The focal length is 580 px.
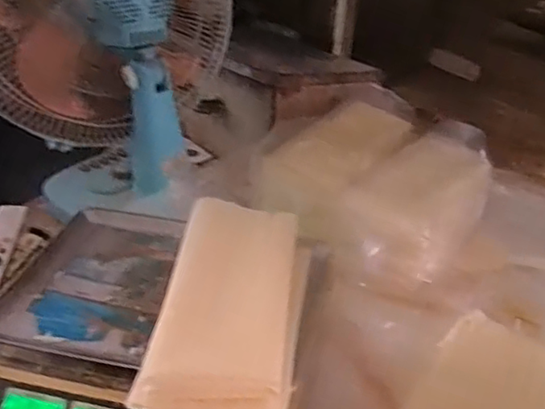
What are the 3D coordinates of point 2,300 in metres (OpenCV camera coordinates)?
(-0.281, 0.101, 0.629)

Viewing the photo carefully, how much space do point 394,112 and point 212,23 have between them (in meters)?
0.333

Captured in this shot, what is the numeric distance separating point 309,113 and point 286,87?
0.207 feet

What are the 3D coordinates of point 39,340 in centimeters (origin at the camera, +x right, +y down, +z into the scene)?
(-22.7, 13.3, 58.6)

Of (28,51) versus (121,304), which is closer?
(121,304)

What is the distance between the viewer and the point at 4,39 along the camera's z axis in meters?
0.818

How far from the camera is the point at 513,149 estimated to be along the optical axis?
1170 millimetres

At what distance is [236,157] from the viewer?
3.168ft

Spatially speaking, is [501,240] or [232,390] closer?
[232,390]

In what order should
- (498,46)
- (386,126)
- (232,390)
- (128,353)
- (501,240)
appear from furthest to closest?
(498,46) → (386,126) → (501,240) → (128,353) → (232,390)

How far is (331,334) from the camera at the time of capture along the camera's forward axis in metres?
0.692

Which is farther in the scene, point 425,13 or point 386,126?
point 425,13

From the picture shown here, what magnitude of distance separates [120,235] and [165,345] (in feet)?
0.889

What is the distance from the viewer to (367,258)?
0.740 metres

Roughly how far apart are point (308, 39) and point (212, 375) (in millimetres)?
1166

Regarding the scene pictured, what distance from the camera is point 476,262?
803mm

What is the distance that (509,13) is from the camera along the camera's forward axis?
1423 mm

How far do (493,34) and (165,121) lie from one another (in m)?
0.990

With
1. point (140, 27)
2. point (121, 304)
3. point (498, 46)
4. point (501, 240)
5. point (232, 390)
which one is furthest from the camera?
point (498, 46)

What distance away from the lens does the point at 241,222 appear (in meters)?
0.627

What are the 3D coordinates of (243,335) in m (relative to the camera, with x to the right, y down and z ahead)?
(-0.024, 0.112, 0.498)

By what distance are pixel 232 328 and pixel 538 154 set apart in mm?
902

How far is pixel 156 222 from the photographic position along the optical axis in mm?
774
